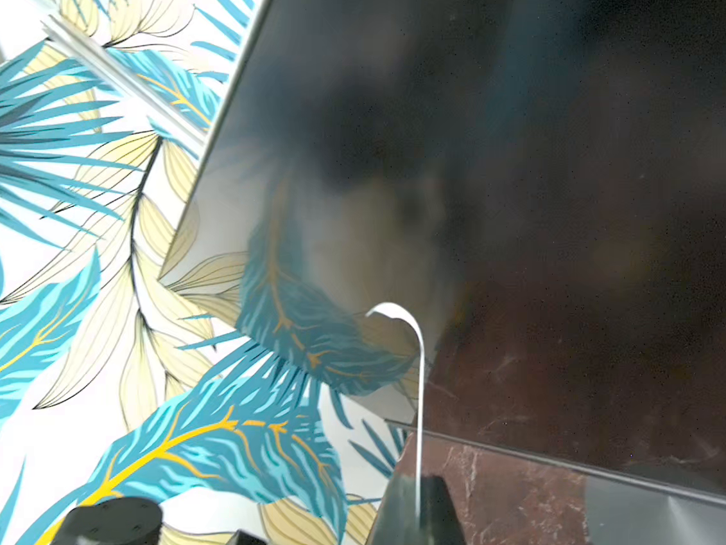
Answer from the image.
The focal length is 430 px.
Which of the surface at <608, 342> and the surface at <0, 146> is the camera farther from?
surface at <0, 146>
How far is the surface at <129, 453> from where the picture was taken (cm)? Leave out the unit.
75.0
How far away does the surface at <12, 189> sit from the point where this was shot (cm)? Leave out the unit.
74.5
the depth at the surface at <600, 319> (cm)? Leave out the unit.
15.8
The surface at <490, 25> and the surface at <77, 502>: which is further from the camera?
surface at <77, 502>
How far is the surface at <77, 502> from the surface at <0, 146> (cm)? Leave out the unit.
52.5
